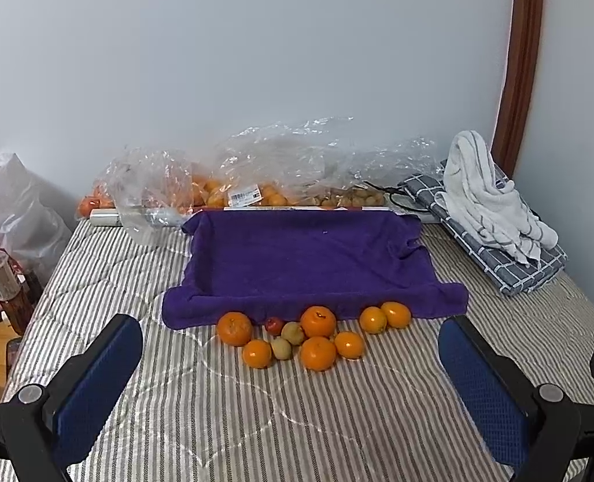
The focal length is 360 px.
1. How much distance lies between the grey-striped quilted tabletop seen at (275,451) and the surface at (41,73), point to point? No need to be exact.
They're about 747 mm apart.
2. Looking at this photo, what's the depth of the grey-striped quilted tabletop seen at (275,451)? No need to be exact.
Depth: 299 mm.
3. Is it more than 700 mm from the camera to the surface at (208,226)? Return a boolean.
false
